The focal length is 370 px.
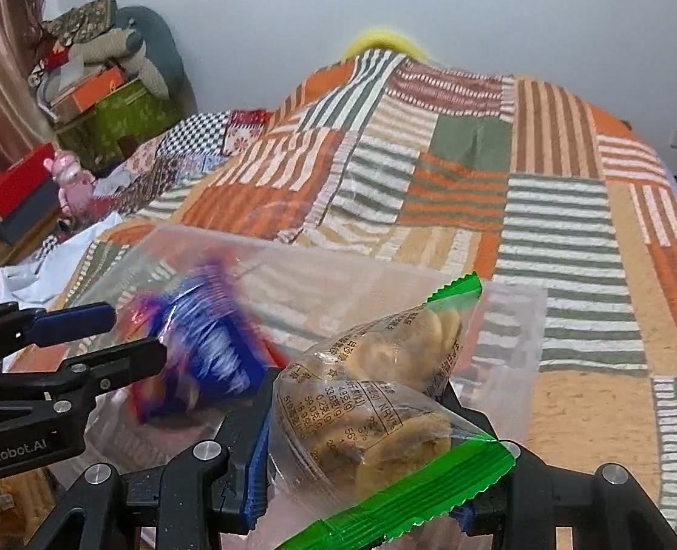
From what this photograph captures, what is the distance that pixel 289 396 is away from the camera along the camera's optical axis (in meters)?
0.10

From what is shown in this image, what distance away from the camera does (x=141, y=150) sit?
102.6 cm

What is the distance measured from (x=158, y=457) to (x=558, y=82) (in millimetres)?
1523

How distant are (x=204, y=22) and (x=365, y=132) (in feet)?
4.40

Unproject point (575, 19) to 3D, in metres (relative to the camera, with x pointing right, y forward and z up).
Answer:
(0.804, 0.879, 0.903)

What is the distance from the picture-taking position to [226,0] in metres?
1.17

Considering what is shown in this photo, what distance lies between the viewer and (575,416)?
0.17 m

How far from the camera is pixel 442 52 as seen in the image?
3.796 feet

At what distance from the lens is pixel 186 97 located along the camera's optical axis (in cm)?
154.4

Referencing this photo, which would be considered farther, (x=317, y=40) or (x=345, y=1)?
(x=317, y=40)

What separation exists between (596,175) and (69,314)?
51.8cm

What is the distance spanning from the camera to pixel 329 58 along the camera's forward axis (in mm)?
1288

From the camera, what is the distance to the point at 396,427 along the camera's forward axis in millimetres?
77

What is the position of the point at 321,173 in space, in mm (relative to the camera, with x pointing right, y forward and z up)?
(-20, 433, 120)

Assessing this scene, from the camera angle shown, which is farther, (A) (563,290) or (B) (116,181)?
(B) (116,181)

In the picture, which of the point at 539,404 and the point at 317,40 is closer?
the point at 539,404

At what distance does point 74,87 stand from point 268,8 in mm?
829
